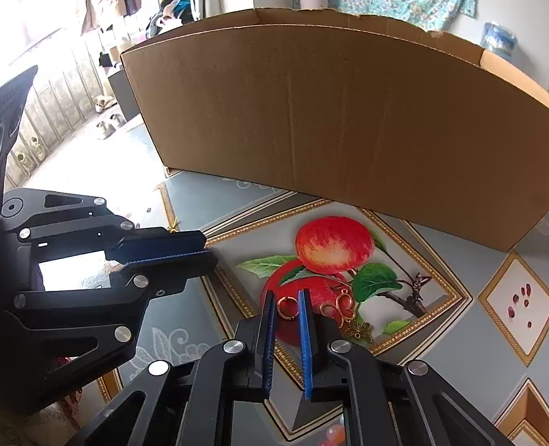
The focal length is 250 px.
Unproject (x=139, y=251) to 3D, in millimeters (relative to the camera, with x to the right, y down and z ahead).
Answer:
(-78, 15, 128)

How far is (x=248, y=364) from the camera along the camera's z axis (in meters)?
0.075

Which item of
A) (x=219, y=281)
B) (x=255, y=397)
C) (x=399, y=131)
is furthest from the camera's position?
(x=219, y=281)

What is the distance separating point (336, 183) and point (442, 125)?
0.297ft

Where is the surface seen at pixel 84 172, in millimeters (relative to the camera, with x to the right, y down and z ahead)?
(-275, -79, 279)

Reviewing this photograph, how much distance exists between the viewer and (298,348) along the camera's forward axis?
136 mm

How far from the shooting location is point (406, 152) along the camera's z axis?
0.135 m

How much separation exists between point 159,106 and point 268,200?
0.409 feet

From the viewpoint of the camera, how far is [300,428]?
106 millimetres

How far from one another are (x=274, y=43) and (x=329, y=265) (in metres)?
0.145

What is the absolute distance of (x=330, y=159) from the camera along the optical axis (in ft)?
0.546

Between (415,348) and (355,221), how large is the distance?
106 mm

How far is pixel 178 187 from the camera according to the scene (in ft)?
0.748

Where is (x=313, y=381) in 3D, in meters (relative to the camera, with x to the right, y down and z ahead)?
(0.012, 0.050, 0.067)

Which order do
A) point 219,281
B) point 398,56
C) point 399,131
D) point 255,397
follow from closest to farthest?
point 255,397 → point 398,56 → point 399,131 → point 219,281

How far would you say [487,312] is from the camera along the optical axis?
129 mm

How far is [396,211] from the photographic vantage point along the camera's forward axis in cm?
18.0

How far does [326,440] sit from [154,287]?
0.130m

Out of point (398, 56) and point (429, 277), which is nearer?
point (398, 56)

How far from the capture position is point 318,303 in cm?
15.3

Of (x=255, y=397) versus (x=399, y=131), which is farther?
(x=399, y=131)

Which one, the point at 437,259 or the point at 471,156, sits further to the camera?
the point at 437,259

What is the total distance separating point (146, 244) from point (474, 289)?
0.756 ft
